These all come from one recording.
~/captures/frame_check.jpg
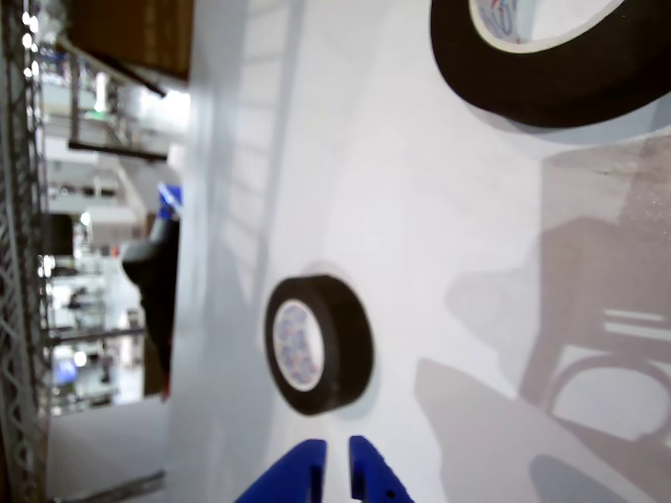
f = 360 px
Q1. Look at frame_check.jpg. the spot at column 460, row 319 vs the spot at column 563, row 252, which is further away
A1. The spot at column 460, row 319.

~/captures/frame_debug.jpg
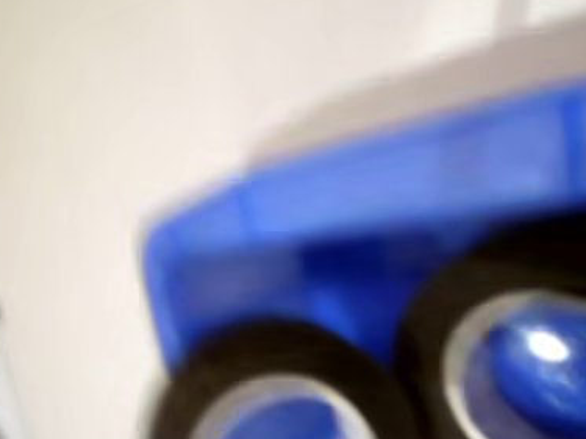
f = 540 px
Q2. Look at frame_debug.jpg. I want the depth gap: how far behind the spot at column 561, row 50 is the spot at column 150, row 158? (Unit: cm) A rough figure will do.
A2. 9 cm.

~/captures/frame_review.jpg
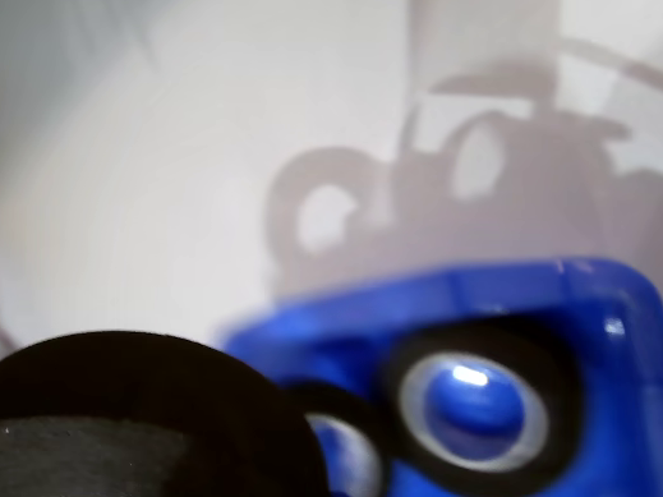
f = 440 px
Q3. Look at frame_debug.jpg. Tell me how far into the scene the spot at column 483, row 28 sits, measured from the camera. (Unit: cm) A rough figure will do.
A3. 12 cm.

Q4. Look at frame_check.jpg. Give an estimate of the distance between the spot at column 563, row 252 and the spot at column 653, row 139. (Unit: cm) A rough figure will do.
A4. 3 cm.

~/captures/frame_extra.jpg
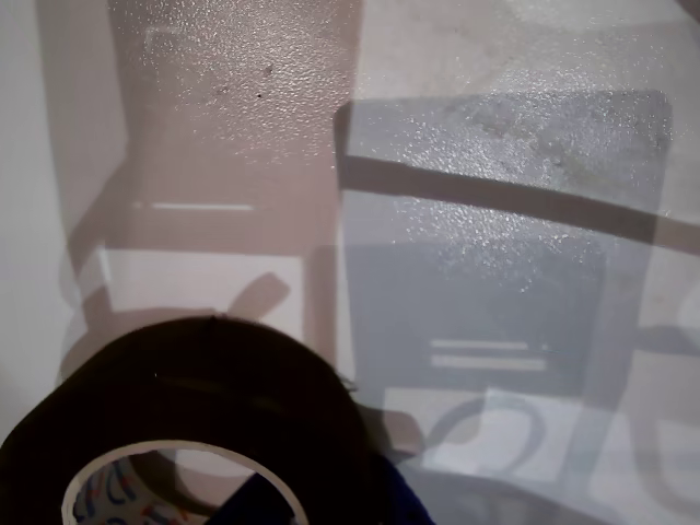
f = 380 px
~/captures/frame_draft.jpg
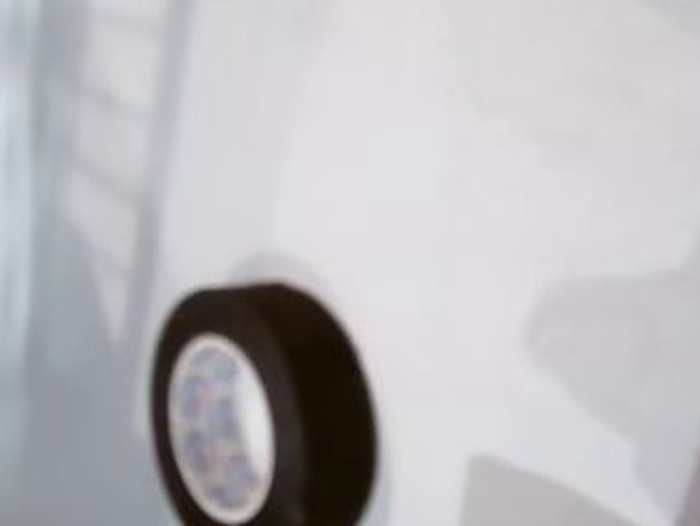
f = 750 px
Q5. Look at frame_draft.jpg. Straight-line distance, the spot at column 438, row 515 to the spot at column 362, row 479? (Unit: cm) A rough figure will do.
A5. 2 cm.

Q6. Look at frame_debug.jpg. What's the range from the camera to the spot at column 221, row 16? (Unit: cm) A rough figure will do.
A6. 17 cm.

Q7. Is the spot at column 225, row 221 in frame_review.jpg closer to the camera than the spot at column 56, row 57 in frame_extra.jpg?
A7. No.

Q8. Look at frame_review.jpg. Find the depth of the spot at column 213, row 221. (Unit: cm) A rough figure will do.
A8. 23 cm.

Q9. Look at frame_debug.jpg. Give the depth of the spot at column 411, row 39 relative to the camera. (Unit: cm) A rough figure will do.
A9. 13 cm.

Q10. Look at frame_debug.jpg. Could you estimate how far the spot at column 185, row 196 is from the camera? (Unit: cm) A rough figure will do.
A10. 20 cm.

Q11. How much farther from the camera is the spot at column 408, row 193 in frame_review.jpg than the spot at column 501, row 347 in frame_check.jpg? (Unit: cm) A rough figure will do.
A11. 6 cm.

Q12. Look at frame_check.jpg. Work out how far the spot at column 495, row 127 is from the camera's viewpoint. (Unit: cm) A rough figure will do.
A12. 11 cm.

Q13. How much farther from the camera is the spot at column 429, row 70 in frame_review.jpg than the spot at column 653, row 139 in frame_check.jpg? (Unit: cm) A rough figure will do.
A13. 8 cm.

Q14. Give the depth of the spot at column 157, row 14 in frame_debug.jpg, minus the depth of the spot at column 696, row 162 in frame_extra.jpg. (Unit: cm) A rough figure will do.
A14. 12 cm.

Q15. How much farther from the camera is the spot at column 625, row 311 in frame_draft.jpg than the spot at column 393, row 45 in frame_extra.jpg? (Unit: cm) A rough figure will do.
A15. 6 cm.

